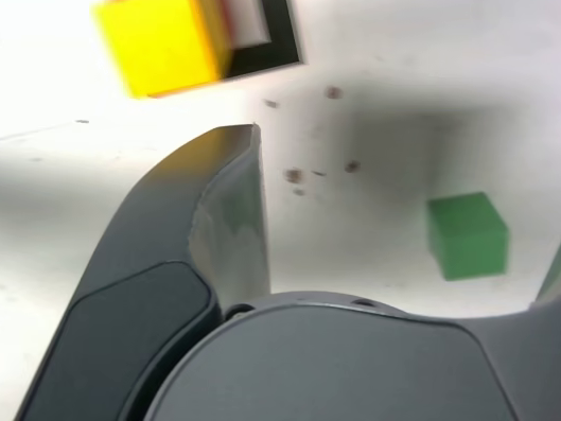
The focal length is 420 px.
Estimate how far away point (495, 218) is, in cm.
26.3
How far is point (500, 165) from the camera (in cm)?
27.1
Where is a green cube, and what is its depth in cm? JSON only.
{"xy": [467, 229], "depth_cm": 26.3}
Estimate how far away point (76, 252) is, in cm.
34.3
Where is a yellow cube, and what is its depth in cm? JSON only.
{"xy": [168, 39], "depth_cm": 15.8}
